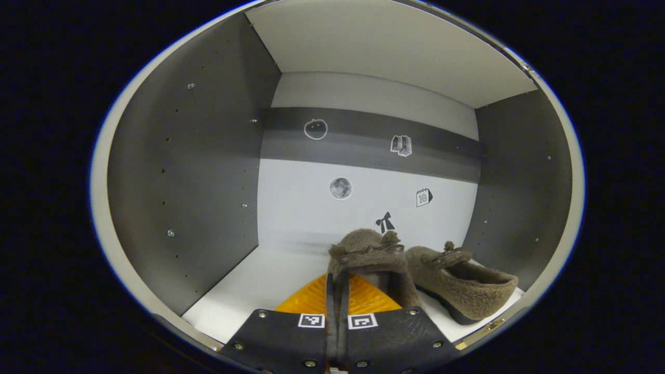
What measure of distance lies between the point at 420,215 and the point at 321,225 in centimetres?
22.0

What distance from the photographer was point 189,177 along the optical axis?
4.97 inches

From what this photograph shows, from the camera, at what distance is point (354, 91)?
29.2 centimetres

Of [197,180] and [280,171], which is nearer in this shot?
[197,180]

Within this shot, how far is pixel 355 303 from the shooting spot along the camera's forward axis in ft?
0.270

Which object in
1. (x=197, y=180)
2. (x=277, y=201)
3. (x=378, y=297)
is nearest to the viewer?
(x=378, y=297)

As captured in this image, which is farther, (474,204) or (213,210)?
(474,204)

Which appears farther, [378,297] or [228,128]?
[228,128]

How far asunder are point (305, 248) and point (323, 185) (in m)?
0.153

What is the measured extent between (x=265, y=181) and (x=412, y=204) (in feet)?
1.021

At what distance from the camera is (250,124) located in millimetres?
232

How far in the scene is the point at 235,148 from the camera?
0.679 ft

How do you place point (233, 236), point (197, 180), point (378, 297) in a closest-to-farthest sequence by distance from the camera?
point (378, 297) → point (197, 180) → point (233, 236)

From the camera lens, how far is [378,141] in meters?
0.308

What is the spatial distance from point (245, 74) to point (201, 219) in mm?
236

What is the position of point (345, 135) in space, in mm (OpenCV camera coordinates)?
(23, -115, 302)

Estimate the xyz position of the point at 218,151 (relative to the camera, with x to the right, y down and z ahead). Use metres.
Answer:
(-0.145, -0.054, 0.170)

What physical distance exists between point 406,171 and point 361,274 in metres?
0.270

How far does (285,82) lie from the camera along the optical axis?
0.278 meters

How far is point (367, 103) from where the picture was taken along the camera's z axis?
298mm

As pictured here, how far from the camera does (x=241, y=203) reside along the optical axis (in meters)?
0.248

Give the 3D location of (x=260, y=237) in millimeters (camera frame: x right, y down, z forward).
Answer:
(-155, 118, 318)

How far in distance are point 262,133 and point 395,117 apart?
0.887 feet
